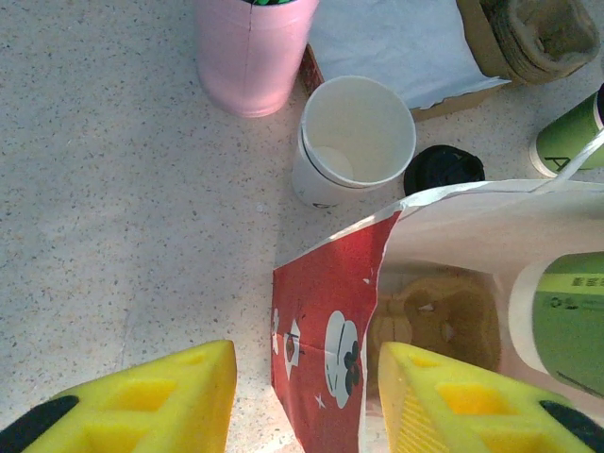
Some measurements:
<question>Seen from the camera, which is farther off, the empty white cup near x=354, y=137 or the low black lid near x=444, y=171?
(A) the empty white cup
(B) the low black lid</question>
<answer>(B) the low black lid</answer>
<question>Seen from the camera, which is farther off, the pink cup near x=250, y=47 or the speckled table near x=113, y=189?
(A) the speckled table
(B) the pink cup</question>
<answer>(A) the speckled table</answer>
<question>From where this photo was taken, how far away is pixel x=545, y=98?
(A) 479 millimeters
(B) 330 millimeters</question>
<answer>(A) 479 millimeters</answer>
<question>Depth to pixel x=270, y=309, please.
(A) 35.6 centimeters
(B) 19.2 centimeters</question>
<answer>(A) 35.6 centimeters</answer>
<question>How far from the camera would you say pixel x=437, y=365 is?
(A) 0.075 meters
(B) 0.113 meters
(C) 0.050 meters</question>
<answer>(A) 0.075 meters</answer>
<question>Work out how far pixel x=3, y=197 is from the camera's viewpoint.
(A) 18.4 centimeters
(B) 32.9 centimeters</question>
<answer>(B) 32.9 centimeters</answer>
